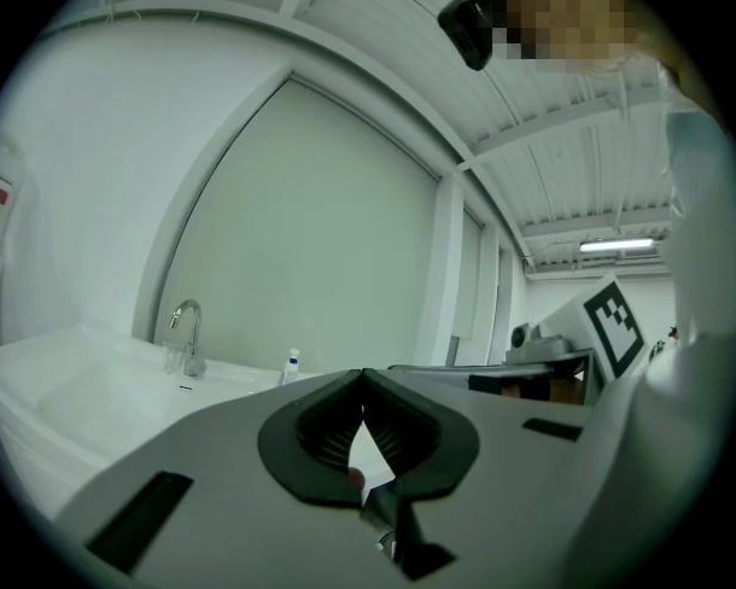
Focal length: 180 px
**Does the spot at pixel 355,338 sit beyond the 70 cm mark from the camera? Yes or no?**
Yes.

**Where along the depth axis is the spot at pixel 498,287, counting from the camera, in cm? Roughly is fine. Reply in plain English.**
The camera is separated from the spot at pixel 498,287 by 250 cm.

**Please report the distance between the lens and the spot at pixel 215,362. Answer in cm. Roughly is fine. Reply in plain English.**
The scene depth at the spot at pixel 215,362 is 51 cm.

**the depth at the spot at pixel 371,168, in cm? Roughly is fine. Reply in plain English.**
The z-distance from the camera to the spot at pixel 371,168 is 108 cm.

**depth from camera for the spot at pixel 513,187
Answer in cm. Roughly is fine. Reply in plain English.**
The spot at pixel 513,187 lies at roughly 165 cm from the camera.

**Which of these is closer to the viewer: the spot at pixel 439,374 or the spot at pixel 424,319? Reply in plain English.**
The nearer to the camera, of the spot at pixel 439,374 and the spot at pixel 424,319, is the spot at pixel 439,374.

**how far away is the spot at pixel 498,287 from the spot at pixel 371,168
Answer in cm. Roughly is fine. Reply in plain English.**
The distance from the spot at pixel 371,168 to the spot at pixel 498,287 is 258 cm.

